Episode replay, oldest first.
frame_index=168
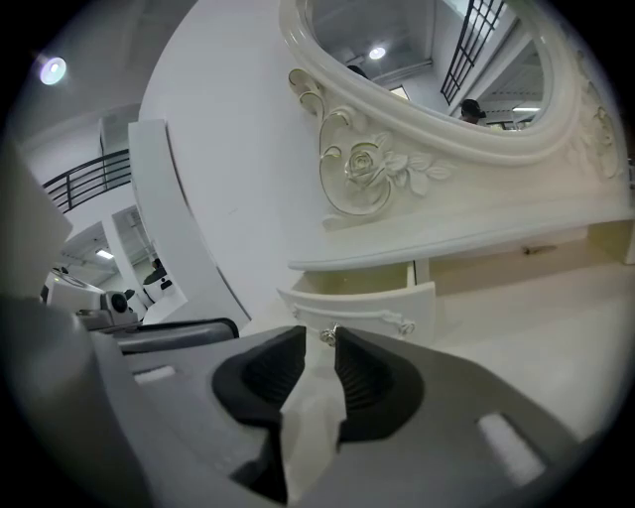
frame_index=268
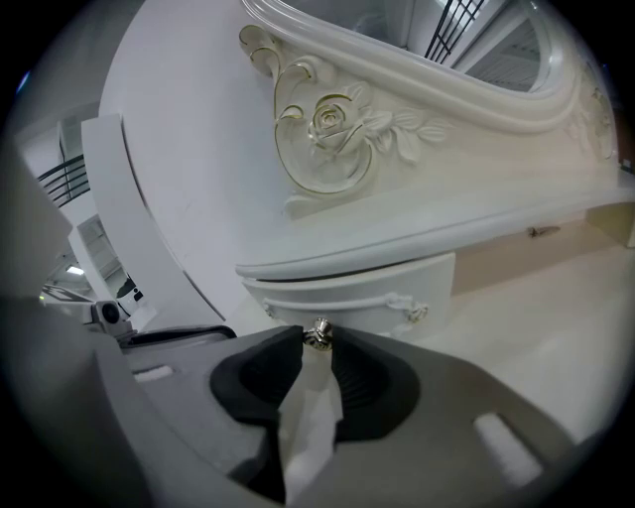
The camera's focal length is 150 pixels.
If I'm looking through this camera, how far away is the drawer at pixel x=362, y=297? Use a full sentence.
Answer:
The drawer at pixel x=362, y=297 is at a depth of 9.7 cm.
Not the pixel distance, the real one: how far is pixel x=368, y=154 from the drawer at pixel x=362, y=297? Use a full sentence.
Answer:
The drawer at pixel x=362, y=297 lies at a distance from pixel x=368, y=154 of about 15.4 cm.
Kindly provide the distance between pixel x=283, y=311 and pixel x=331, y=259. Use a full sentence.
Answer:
The straight-line distance between pixel x=283, y=311 and pixel x=331, y=259 is 7.1 cm.
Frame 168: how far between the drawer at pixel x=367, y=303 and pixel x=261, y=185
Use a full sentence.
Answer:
Going straight from the drawer at pixel x=367, y=303 to pixel x=261, y=185 covers 40.2 cm.
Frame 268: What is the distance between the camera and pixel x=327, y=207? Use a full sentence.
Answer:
In camera coordinates, pixel x=327, y=207 has a depth of 20.6 cm.
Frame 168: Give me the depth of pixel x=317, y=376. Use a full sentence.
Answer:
The camera is separated from pixel x=317, y=376 by 15.1 cm.
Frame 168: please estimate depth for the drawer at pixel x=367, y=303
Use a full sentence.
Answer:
The distance between the lens and the drawer at pixel x=367, y=303 is 11.7 cm.
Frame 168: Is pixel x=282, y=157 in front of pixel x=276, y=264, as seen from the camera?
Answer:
yes
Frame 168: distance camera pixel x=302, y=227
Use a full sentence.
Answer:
Relative to the camera, pixel x=302, y=227 sits at a depth of 37.5 cm.
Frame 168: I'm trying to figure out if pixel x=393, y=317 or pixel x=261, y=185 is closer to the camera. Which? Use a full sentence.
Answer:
Between pixel x=393, y=317 and pixel x=261, y=185, the one closer to the camera is pixel x=393, y=317.
